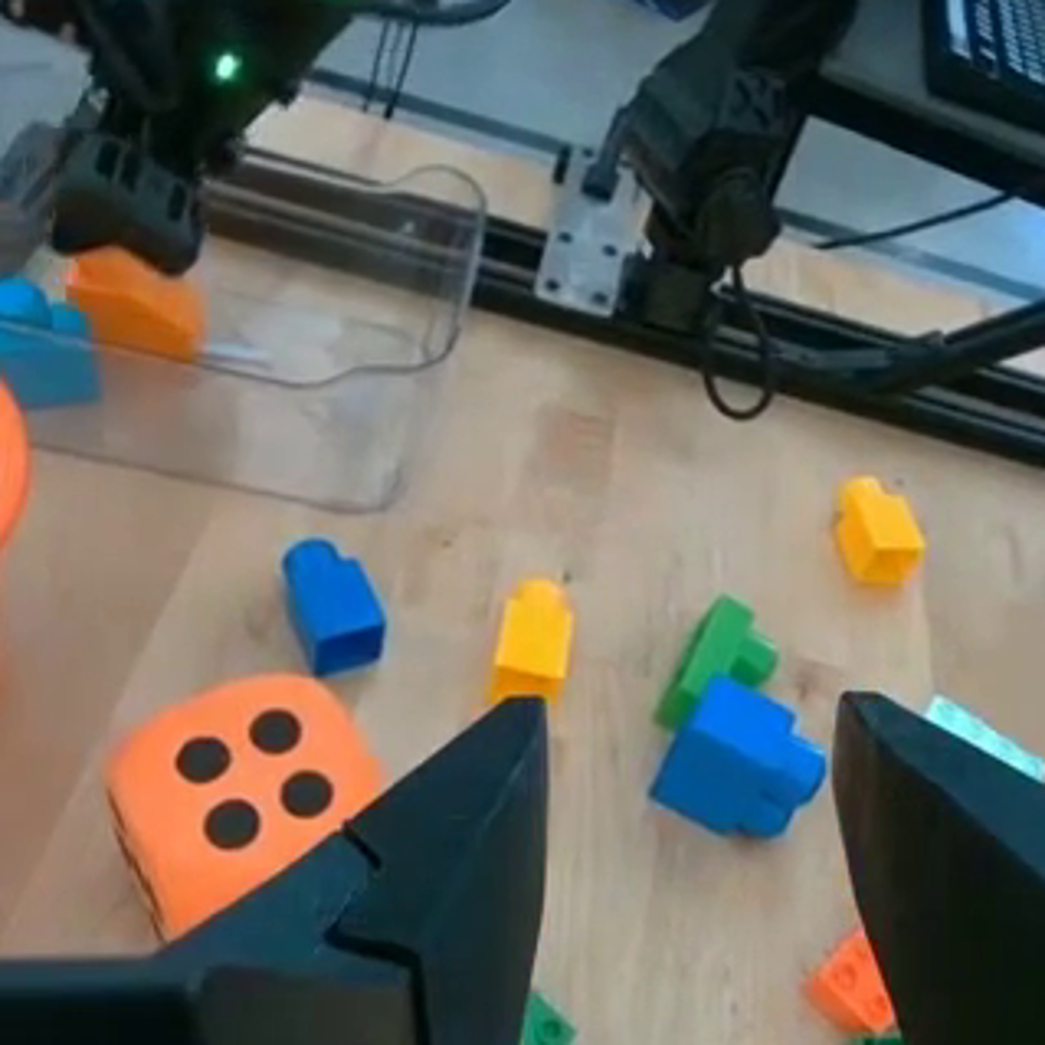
1. If the robot must leave behind whichever item appears nearer the bottom of the photo, which of the blue brick located at [332, 601] or the green brick located at [558, 1040] does it take?
the blue brick
2. If you cropped rows off the bottom of the photo one at a time, which of the blue brick located at [332, 601] or the green brick located at [558, 1040] would disappear first?
the green brick
3. Would the left-right distance between the green brick located at [558, 1040] and the blue brick located at [332, 601] start shrinking if the green brick located at [558, 1040] rolled toward the left of the picture?
yes
4. Would shifting the green brick located at [558, 1040] to the left, in the camera's view, reduce its clearance from the blue brick located at [332, 601]?
yes
